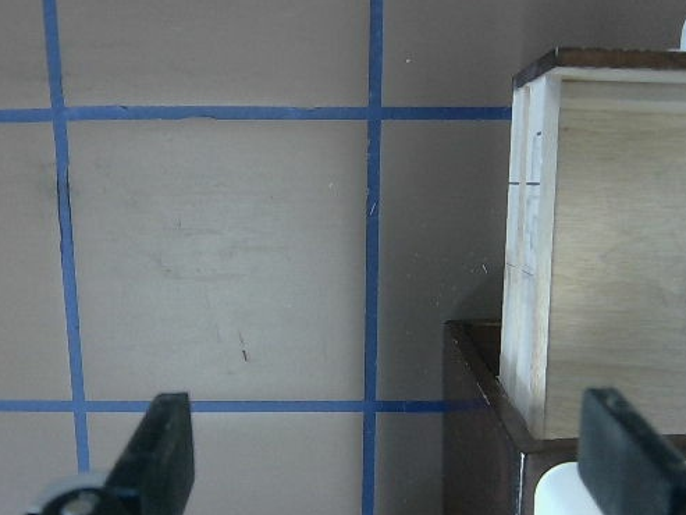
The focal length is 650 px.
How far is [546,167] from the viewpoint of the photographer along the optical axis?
0.334 metres

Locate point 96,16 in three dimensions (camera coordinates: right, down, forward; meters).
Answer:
(-0.181, -0.178, 0.472)

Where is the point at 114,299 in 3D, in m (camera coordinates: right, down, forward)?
(-0.181, 0.034, 0.516)

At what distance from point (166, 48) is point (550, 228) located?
0.309 meters

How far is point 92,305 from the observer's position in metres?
0.516

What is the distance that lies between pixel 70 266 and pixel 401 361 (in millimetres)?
273

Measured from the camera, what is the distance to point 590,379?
39.6cm

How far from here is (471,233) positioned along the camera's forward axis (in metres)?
0.508

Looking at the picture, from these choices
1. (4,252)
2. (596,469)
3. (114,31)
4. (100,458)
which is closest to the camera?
(596,469)

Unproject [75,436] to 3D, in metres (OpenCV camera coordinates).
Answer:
(-0.220, 0.147, 0.539)

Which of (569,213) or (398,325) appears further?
(398,325)

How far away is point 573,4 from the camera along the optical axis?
47.4 cm

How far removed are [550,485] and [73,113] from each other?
1.346ft

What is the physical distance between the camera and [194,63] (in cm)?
47.9

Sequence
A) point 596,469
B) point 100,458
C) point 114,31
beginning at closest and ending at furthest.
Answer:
1. point 596,469
2. point 114,31
3. point 100,458

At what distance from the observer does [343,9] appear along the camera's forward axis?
1.551ft

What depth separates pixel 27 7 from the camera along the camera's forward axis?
1.542ft

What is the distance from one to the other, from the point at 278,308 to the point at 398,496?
19.0 cm

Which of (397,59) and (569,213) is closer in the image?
(569,213)

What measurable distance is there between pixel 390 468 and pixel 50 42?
0.427m

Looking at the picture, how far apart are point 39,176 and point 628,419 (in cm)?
47.7

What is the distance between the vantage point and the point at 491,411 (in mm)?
367

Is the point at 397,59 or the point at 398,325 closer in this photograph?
the point at 397,59
